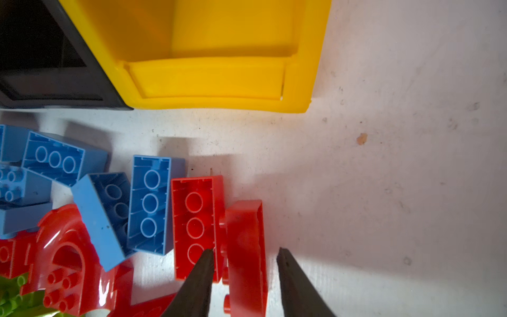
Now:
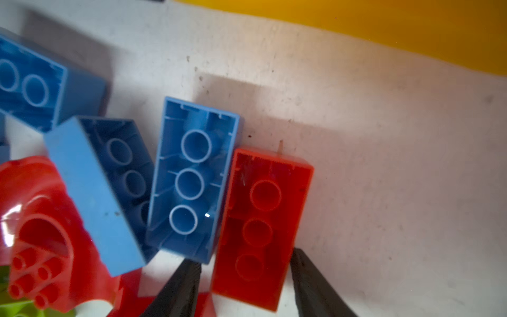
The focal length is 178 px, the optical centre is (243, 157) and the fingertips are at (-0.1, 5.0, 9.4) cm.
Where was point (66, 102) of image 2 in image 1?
[84, 168]
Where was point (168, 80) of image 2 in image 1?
[142, 144]
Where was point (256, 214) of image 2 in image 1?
[192, 216]
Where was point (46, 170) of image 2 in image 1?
[73, 212]
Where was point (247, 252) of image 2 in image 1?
[192, 244]
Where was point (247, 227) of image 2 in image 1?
[188, 226]
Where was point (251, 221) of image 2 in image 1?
[190, 221]
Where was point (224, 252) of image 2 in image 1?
[178, 247]
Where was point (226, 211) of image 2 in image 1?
[173, 218]
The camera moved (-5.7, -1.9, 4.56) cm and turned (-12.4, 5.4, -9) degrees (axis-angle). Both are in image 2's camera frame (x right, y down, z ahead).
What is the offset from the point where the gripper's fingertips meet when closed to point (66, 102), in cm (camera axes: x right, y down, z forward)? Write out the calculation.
Same point in image 1: (84, 168)
Lens distortion: small
With the camera's turn undone = (84, 168) rotated by (12.4, -5.4, 9) degrees = (49, 99)
Shift in x = 49 − 66 = -17 px
Pixels from centre = 49 − 243 = -194 px
Depth = (focal length × move right − pixels from centre × move ahead) ÷ shift = (178 × (-5.7) − (-194) × 4.56) ÷ (-17) = (-1014.6 − (-884.64)) ÷ (-17) = -129.96 ÷ (-17) = 7.6 cm
Right of the camera ≈ -7.5 cm
Down from the camera ≈ -2.2 cm
Offset = (right, down, depth) − fingertips = (-7.5, -2.2, 7.6) − (-0.1, 5.0, 9.4) = (-7.4, -7.2, -1.8) cm
Would the fingertips close on that exact spot? no
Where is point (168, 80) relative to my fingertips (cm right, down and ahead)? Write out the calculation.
Same point in image 1: (142, 144)
Lens distortion: small
With the camera's turn undone = (142, 144) rotated by (12.4, -5.4, 9) degrees = (119, 83)
Shift in x = 119 − 168 = -49 px
Pixels from centre = 119 − 243 = -124 px
Depth = (focal length × move right − pixels from centre × move ahead) ÷ shift = (178 × (-5.7) − (-124) × 4.56) ÷ (-49) = (-1014.6 − (-565.44)) ÷ (-49) = -449.16 ÷ (-49) = 9.2 cm
Right of the camera ≈ -4.0 cm
Down from the camera ≈ -3.7 cm
Offset = (right, down, depth) − fingertips = (-4.0, -3.7, 9.2) − (-0.1, 5.0, 9.4) = (-3.9, -8.7, -0.2) cm
Would the fingertips close on that exact spot? no
